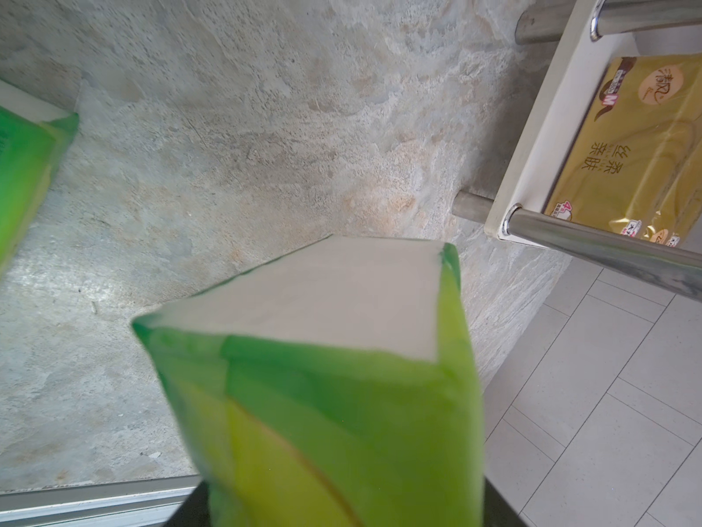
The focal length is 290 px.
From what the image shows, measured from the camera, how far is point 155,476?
0.24 m

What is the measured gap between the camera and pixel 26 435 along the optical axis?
177 mm

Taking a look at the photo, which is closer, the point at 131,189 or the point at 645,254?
the point at 131,189

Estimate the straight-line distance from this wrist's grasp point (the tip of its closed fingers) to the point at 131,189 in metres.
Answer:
0.17

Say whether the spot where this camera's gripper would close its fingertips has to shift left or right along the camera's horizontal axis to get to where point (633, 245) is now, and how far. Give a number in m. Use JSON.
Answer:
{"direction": "right", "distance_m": 0.214}

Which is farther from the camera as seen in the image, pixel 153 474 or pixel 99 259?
pixel 153 474

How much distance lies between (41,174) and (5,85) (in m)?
0.05

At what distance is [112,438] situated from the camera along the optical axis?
210mm

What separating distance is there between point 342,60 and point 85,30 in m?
0.14

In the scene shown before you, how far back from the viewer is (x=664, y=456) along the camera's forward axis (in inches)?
20.80

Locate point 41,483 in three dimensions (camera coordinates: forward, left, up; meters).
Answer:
(0.191, 0.212, -0.141)

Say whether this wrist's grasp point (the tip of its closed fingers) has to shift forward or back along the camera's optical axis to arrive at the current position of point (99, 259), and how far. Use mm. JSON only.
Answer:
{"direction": "forward", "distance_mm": 75}

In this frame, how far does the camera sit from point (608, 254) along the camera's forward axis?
235 mm

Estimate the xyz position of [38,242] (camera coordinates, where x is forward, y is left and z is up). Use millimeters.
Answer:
(150, 161, 10)

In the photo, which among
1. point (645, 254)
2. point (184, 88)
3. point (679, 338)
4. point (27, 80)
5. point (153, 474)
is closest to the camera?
point (27, 80)

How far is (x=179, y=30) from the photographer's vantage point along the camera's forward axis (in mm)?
154

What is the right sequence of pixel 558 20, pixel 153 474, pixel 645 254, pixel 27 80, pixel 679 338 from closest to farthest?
pixel 27 80 < pixel 645 254 < pixel 153 474 < pixel 558 20 < pixel 679 338

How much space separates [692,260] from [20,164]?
0.35 m

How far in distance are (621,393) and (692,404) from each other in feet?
0.31

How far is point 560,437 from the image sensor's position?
62.1 centimetres

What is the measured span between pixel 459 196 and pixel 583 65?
0.457ft

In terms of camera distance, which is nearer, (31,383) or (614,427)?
(31,383)

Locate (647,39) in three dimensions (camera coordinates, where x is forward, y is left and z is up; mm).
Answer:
(270, -261, 183)

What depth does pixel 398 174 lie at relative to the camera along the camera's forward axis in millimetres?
274

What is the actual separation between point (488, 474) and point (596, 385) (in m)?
0.31

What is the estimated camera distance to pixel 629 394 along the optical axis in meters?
0.57

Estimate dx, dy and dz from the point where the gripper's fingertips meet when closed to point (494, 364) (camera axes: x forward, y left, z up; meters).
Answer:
(0.553, -0.320, -0.157)
